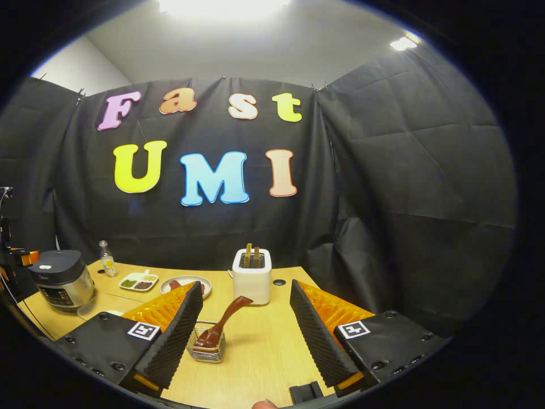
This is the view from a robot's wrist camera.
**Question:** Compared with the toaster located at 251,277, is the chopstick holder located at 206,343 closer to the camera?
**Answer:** Yes.

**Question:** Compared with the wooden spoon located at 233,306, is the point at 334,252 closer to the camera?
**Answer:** No.

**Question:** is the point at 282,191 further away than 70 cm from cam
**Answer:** Yes.

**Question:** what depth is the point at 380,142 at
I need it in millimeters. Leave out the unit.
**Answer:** 745

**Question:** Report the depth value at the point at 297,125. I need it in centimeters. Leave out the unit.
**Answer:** 114

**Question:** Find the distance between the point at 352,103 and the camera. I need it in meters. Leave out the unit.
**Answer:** 0.88

